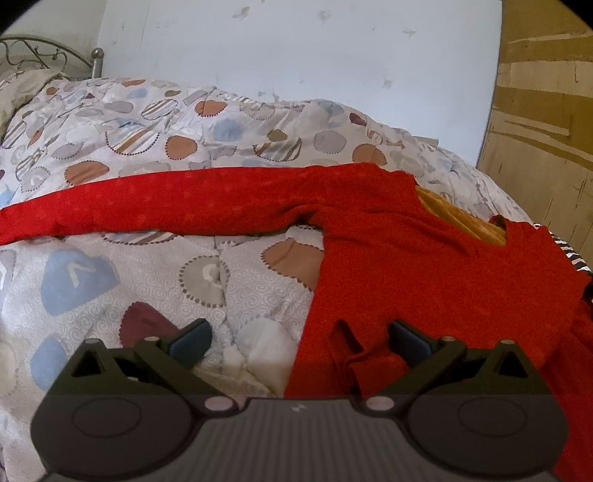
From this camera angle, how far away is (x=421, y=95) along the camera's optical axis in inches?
43.68

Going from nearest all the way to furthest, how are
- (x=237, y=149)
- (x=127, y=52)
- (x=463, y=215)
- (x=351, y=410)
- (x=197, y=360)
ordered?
1. (x=351, y=410)
2. (x=197, y=360)
3. (x=463, y=215)
4. (x=237, y=149)
5. (x=127, y=52)

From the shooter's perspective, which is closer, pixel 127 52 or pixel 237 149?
pixel 237 149

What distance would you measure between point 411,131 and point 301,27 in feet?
2.520

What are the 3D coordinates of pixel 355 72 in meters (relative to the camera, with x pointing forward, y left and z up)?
(1.093, -0.266, 0.893)

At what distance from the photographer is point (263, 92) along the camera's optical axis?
117.3 centimetres

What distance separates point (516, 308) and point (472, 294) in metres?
0.048

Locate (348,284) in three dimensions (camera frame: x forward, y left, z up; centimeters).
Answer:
(17.2, -3.1, -1.7)

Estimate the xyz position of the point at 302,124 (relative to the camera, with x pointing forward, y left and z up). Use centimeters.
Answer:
(45.8, -0.4, 24.0)

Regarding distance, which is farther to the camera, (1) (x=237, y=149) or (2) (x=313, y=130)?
(2) (x=313, y=130)

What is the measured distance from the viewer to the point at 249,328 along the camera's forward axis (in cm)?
13.7

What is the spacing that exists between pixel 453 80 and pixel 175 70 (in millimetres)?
1450

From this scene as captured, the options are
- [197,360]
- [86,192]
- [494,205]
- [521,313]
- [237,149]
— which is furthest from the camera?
[494,205]

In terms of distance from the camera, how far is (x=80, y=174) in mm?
254

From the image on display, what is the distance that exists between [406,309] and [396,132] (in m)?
0.545

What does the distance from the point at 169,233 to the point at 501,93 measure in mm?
1602

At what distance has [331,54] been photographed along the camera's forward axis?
1054 mm

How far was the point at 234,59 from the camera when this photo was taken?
108.2 centimetres

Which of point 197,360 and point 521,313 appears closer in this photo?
point 197,360

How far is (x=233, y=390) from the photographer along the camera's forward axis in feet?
0.350

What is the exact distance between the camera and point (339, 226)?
9.18 inches

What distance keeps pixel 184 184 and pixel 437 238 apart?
25.6 cm

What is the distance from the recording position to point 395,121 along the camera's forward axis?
1.197 meters
